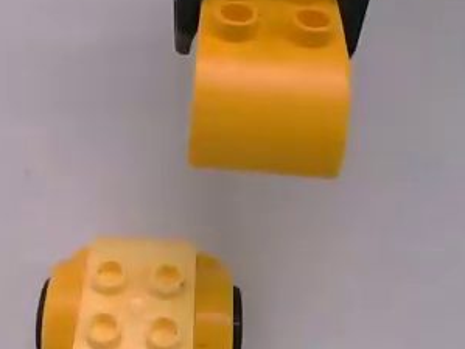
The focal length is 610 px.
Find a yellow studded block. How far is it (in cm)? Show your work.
Pixel: (272, 64)
Opposite edges: (196, 64), (348, 76)
Apparent span = sqrt((348 - 196)^2 + (76 - 64)^2) = 152 px
True span ≈ 3.0 cm
Distance = focal length * true span / apparent span = 610 * 3.0 / 152 = 12.0 cm
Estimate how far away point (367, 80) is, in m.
0.29
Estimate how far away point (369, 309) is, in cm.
21.0
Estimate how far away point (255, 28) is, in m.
0.13
